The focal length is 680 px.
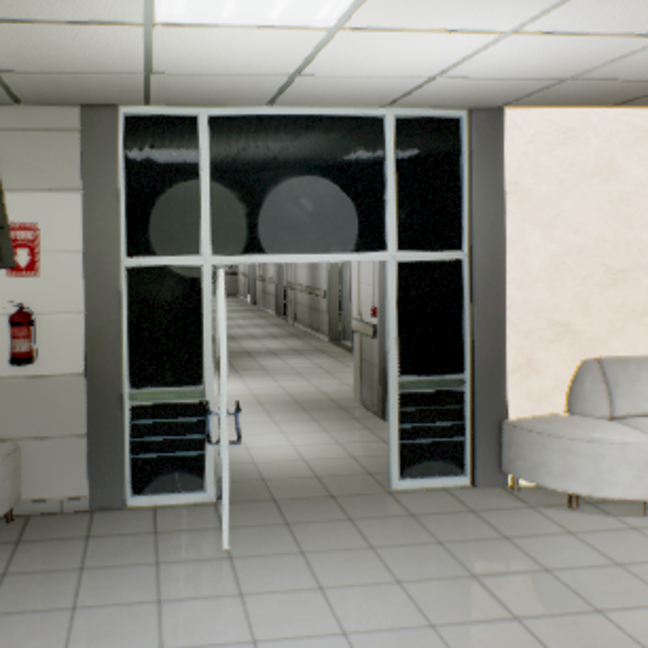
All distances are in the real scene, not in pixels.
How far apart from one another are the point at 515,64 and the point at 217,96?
6.95 feet

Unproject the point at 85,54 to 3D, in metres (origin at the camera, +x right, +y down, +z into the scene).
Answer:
(-1.42, -1.61, 3.73)

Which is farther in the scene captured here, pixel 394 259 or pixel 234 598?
pixel 394 259

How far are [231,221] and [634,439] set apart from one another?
355 centimetres

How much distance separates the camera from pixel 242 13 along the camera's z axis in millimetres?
3231

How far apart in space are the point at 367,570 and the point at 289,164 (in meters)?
3.16

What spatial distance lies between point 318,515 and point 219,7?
3907 mm

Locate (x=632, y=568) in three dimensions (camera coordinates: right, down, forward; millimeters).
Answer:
(1933, 1540, 4899)

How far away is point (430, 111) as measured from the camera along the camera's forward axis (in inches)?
232

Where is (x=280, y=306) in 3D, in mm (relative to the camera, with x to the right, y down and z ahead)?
(-1447, -639, 20850)

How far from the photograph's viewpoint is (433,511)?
5.73m

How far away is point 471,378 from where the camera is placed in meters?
6.25

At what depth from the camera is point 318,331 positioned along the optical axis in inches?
635

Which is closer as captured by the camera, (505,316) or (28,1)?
(28,1)

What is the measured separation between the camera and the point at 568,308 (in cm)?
639

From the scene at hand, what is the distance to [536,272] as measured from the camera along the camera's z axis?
247 inches

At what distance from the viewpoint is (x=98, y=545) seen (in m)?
4.86

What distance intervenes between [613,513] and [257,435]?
3575mm

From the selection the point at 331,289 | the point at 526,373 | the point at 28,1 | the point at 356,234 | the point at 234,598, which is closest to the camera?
the point at 28,1

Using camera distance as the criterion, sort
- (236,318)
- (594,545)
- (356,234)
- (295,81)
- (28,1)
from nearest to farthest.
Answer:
(28,1)
(295,81)
(594,545)
(356,234)
(236,318)

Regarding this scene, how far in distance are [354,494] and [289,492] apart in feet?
1.83

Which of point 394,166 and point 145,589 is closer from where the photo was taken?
point 145,589

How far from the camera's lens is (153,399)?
219 inches
